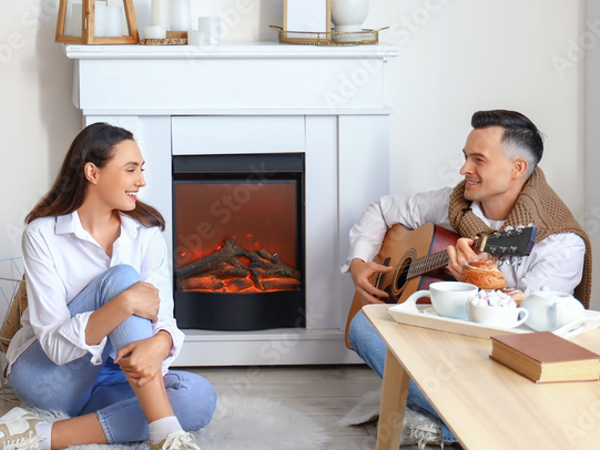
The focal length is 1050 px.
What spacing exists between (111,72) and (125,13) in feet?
0.85

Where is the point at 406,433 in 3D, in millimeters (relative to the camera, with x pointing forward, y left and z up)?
(2847, -290, -569)

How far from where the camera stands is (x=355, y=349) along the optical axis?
3053 millimetres

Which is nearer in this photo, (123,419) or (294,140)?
(123,419)

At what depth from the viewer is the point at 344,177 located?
11.7 ft

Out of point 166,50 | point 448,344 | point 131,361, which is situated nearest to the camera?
point 448,344

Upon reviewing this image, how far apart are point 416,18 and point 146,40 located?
3.31ft

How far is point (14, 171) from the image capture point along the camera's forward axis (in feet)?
12.6

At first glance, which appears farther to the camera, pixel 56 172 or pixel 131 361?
pixel 56 172

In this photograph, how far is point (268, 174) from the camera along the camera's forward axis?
11.9ft

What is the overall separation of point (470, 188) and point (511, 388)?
47.4 inches

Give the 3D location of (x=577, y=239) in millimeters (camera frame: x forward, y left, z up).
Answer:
(2752, -731, -39)

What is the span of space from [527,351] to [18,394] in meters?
1.59

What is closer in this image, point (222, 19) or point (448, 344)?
point (448, 344)

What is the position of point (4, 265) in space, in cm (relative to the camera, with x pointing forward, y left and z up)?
(380, 107, -15)

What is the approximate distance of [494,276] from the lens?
227 centimetres

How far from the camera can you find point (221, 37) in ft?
12.5

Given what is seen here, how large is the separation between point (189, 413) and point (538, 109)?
6.16 feet

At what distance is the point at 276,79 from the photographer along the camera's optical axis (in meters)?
3.49

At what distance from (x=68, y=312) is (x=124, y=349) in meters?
0.23

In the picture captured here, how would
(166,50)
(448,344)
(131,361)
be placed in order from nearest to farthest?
(448,344)
(131,361)
(166,50)

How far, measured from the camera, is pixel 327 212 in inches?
142

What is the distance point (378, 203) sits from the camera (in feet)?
11.0
